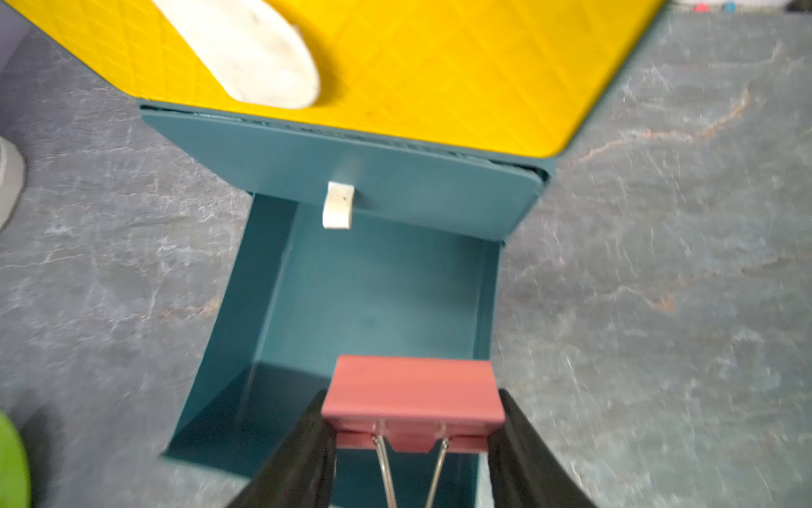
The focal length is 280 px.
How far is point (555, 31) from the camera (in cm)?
6.1
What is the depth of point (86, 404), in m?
0.242
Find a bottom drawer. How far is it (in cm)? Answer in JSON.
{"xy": [385, 288], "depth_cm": 24.7}
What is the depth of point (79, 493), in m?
0.224
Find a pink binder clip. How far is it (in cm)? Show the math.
Position in the image: (415, 403)
Edges: (336, 430), (487, 436)
Size in pixels = √((487 - 336)² + (436 - 430)²) = 151 px
Actual size ≈ 4.2 cm
Distance from the camera = focal length × actual size / size in pixels = 280 × 4.2 / 151 = 7.8 cm
